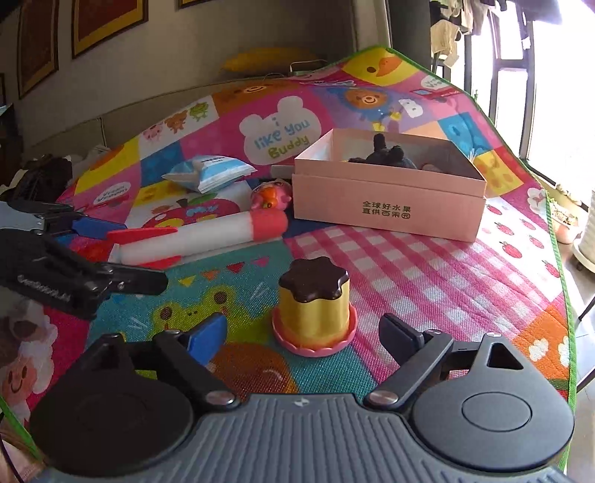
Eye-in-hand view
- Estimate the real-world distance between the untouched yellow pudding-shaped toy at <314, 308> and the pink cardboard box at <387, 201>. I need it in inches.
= 6.1
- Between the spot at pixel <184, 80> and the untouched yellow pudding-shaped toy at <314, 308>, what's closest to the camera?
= untouched yellow pudding-shaped toy at <314, 308>
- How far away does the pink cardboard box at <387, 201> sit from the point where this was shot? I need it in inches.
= 10.2
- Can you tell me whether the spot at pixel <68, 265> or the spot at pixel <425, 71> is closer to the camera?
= spot at pixel <68, 265>
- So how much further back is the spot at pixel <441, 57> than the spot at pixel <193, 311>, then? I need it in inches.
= 34.9
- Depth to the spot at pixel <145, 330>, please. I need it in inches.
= 7.0
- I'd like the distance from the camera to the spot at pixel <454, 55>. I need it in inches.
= 40.8
